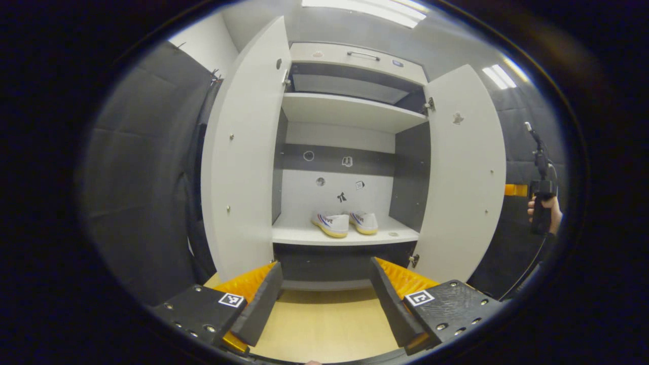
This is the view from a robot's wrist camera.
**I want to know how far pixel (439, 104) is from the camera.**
roughly 0.353 m

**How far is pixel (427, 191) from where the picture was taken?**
roughly 0.443 m

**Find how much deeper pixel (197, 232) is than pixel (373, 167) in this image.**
roughly 0.173 m

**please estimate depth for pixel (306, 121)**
roughly 0.579 m

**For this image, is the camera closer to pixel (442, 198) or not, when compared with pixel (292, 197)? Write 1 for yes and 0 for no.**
1

